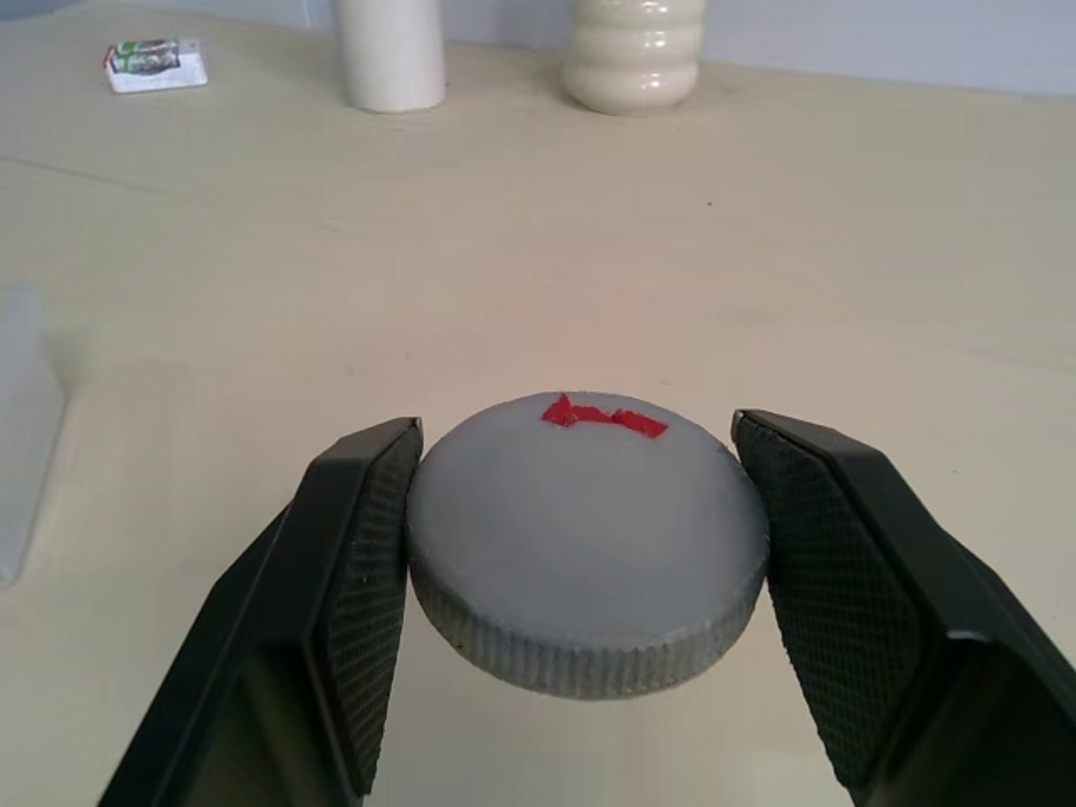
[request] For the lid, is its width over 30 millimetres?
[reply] Yes.
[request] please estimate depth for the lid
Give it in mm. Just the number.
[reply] 77
